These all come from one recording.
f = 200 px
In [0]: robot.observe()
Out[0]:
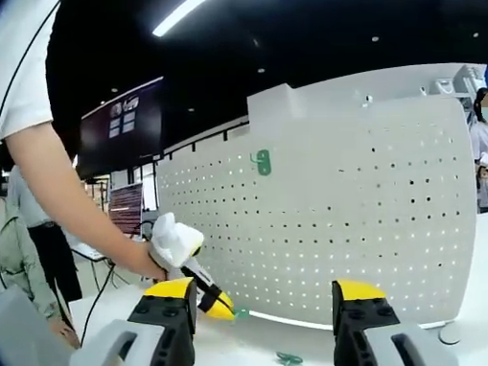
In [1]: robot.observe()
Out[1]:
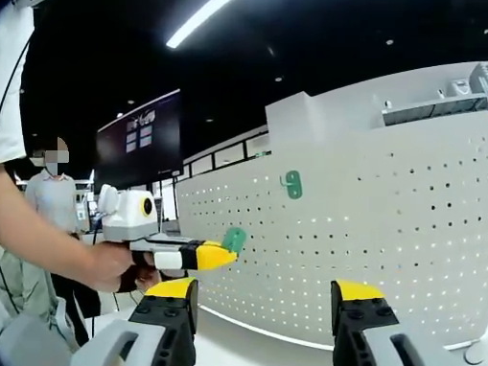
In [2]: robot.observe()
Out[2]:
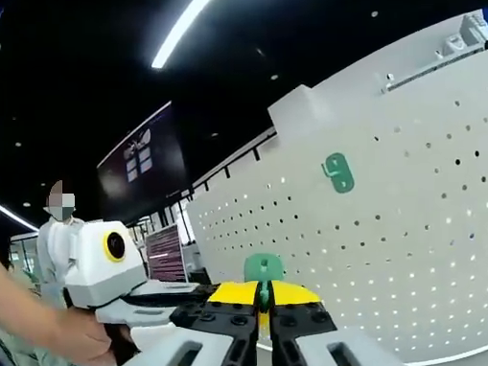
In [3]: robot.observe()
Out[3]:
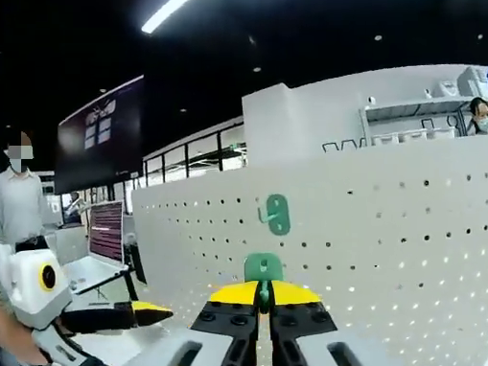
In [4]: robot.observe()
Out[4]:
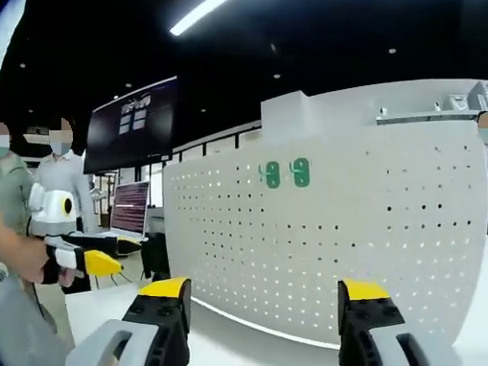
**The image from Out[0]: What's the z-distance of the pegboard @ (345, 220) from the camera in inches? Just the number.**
10.6

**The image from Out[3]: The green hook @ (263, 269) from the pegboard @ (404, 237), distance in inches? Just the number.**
5.4

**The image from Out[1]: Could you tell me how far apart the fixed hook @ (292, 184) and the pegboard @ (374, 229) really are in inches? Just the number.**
5.7

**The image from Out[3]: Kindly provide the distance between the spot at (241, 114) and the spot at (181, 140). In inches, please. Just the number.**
72.8

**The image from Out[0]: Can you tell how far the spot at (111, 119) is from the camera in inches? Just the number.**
29.6

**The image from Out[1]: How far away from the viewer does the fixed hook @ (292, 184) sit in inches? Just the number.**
12.5

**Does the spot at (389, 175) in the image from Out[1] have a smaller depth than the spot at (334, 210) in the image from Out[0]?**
Yes.

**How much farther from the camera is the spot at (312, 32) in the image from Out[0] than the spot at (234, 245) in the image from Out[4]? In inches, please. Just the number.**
55.5

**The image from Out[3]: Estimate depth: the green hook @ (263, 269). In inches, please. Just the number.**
4.6

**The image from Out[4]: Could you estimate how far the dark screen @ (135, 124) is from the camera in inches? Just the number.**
29.2

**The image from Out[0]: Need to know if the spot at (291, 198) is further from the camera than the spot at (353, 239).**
Yes.

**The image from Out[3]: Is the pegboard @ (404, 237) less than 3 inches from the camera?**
No.

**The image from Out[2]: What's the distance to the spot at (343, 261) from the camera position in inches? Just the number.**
8.2

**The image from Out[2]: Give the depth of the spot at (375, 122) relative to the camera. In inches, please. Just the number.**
6.6

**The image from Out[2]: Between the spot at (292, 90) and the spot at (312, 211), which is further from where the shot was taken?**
spot at (292, 90)

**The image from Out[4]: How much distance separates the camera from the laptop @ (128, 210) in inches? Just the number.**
32.1

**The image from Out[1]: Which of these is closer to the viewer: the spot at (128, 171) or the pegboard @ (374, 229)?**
pegboard @ (374, 229)

